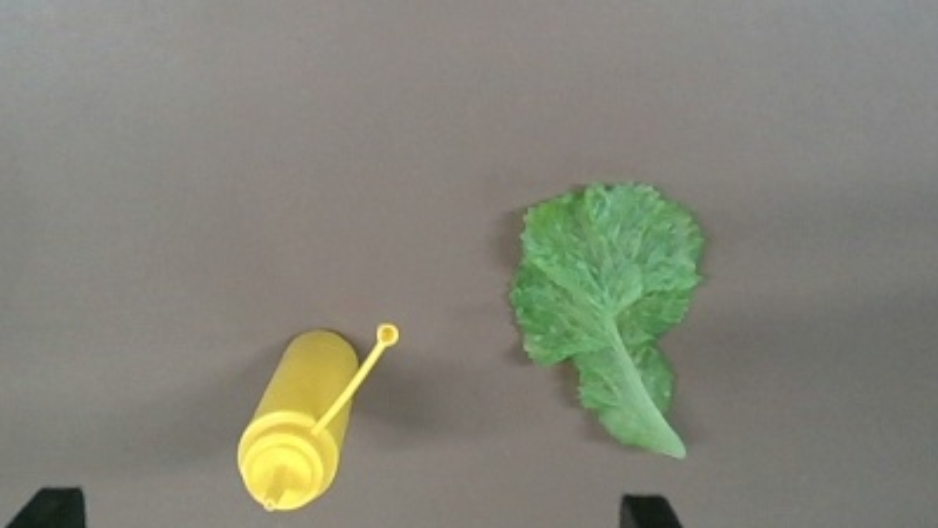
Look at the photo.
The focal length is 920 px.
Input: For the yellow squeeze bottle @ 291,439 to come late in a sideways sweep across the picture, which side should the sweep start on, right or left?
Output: right
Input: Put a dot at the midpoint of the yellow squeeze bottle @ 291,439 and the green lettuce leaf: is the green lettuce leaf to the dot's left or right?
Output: right
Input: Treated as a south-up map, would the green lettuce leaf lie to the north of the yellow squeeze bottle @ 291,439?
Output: no
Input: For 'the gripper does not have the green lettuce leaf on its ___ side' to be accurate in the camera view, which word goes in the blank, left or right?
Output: left
